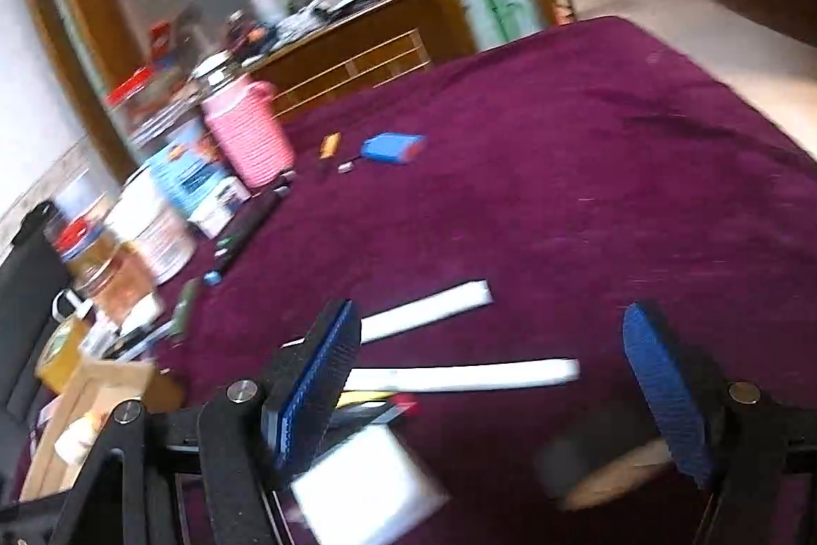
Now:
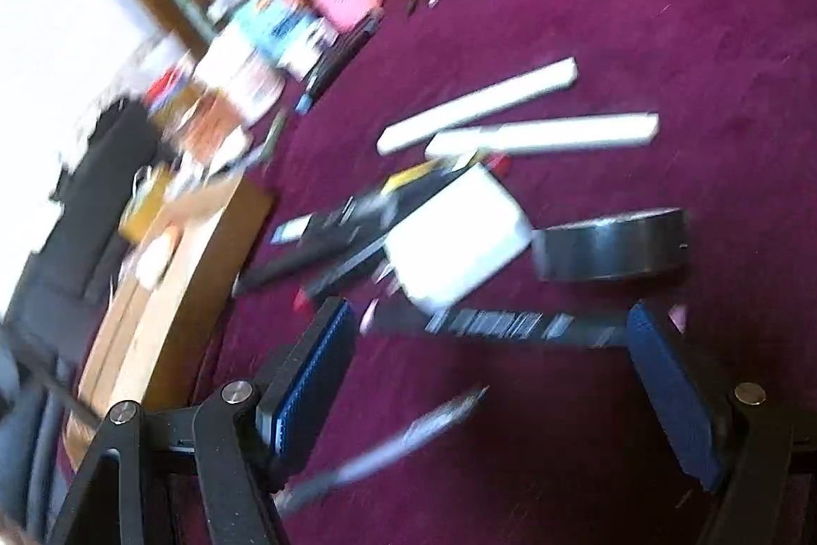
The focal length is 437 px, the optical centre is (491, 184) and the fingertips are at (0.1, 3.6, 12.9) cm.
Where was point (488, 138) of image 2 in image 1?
[397, 378]
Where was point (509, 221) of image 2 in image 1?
[423, 489]
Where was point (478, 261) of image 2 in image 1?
[394, 524]
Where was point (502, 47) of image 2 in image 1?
[415, 237]
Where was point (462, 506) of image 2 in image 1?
out of view
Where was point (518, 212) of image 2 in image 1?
[432, 476]
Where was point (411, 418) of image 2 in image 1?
out of view
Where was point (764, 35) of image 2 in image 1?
[698, 229]
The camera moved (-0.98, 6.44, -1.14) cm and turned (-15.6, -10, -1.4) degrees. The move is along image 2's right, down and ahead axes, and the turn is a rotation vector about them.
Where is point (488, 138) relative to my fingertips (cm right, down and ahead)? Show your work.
Same point in image 1: (397, 378)
Lens distortion: too large to triangulate
Depth by eye ≈ 24.6 cm
Right of the camera = (x - centre x) · depth / focal length = (488 - 491) · 24.6 / 437 = -0.2 cm
Down from the camera = (y - centre y) · depth / focal length = (138 - 184) · 24.6 / 437 = -2.6 cm
From the fingertips = (right, down, depth) - fingertips = (-0.2, -2.6, 24.6) - (0.1, 3.6, 12.9) = (-0.3, -6.2, 11.7) cm
Would the fingertips close on that exact spot? no
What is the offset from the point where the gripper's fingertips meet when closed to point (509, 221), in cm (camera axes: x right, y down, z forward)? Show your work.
Same point in image 1: (423, 489)
Lens distortion: too large to triangulate
Depth by eye ≈ 19.3 cm
Right of the camera = (x - centre x) · depth / focal length = (509 - 491) · 19.3 / 437 = 0.8 cm
Down from the camera = (y - centre y) · depth / focal length = (221 - 184) · 19.3 / 437 = 1.6 cm
From the fingertips = (right, down, depth) - fingertips = (0.8, 1.6, 19.3) - (0.1, 3.6, 12.9) = (0.7, -2.0, 6.4) cm
Would the fingertips close on that exact spot? no
